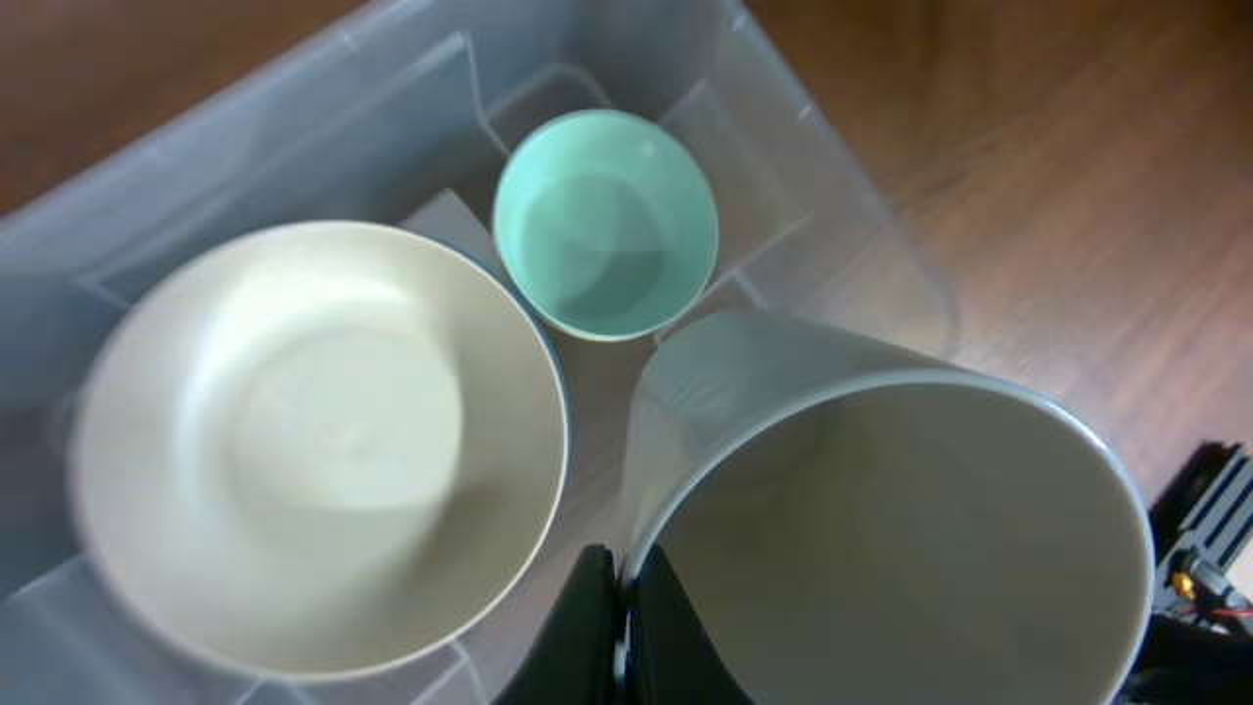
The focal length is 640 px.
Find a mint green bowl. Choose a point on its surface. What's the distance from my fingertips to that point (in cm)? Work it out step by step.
Where the fingertips would meet: at (622, 579), depth ~ 9.5 cm
Mint green bowl: at (607, 208), depth ~ 37.4 cm
Forward = object depth - fingertip depth = 37.4 - 9.5 = 27.9 cm
Right of the fingertips ~ -1.2 cm
Down from the fingertips ~ -11.9 cm
Total distance = sqrt(forward**2 + right**2 + down**2) = sqrt(27.9**2 + (-1.2)**2 + (-11.9)**2) = 30.4 cm
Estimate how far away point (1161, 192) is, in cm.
53.6
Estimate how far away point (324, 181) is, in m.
0.33
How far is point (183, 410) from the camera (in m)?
0.29
